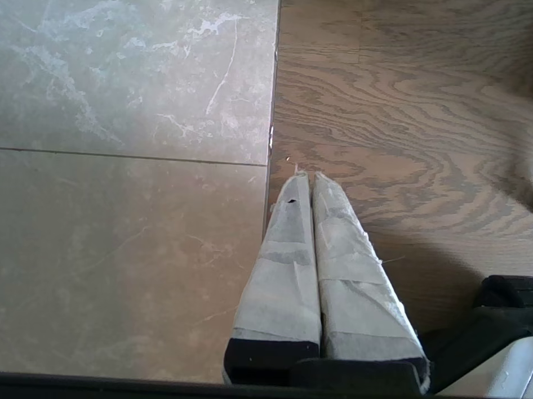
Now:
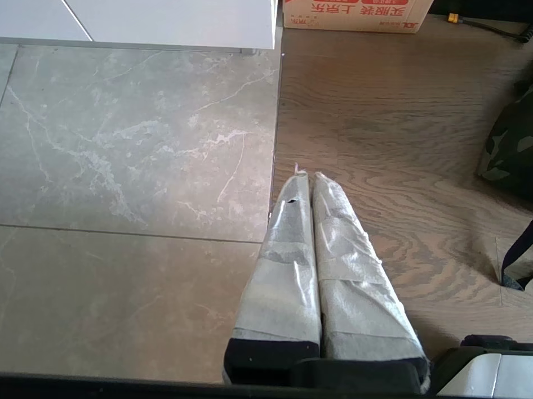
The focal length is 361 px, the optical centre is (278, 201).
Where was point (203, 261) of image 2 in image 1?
[194, 188]
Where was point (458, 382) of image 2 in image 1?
[491, 366]
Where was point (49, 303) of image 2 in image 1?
[25, 234]
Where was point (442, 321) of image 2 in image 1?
[465, 254]
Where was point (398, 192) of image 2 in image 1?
[433, 101]
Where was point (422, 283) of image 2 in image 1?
[448, 214]
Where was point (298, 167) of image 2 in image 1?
[307, 70]
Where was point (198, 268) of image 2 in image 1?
[188, 196]
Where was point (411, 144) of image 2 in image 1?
[459, 34]
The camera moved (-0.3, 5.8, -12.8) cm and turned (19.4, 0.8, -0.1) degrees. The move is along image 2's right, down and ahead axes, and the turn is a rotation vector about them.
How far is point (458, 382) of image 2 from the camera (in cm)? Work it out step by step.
Match in image 1: (491, 366)
Lens distortion: small
Corrected for the turn = (491, 366) rotated by (-19.4, -0.8, 0.1) degrees = (538, 547)
Parallax in y = 547 - 382 = 165 px
Pixels from centre = 547 - 201 = 346 px
Depth = (focal length * move down - pixels from centre * move ahead) / parallax = (361 * 5.8 - 346 * (-12.8)) / 165 = (2093.8 - (-4428.8)) / 165 = 6522.6 / 165 = 39.5 cm
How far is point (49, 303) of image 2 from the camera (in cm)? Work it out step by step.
Match in image 1: (25, 234)
Lens distortion: small
Corrected for the turn = (25, 234) rotated by (-19.4, -0.8, 0.1) degrees = (-8, 367)
Parallax in y = 367 - 303 = 64 px
Pixels from centre = 367 - 201 = 166 px
Depth = (focal length * move down - pixels from centre * move ahead) / parallax = (361 * 5.8 - 166 * (-12.8)) / 64 = (2093.8 - (-2124.8)) / 64 = 4218.6 / 64 = 65.9 cm
